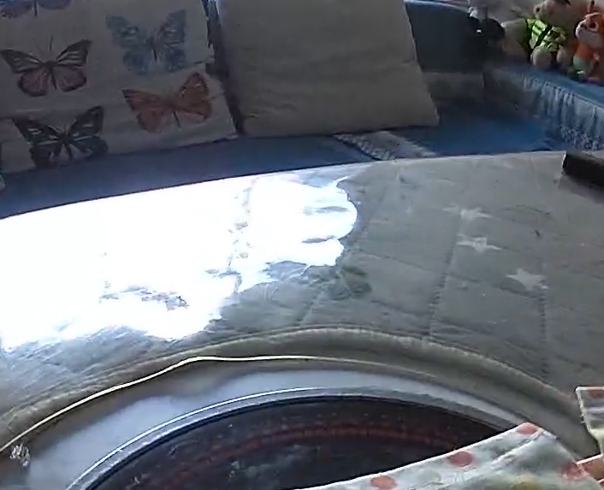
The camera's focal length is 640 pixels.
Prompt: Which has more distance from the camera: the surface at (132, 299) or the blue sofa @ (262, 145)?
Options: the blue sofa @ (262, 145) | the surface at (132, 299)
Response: the blue sofa @ (262, 145)

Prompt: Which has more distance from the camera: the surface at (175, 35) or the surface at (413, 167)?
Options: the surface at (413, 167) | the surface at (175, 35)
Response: the surface at (175, 35)

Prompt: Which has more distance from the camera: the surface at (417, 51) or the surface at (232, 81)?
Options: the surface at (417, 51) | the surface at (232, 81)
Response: the surface at (417, 51)

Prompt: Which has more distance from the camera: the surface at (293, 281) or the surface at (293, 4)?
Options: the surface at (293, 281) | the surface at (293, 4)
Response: the surface at (293, 4)

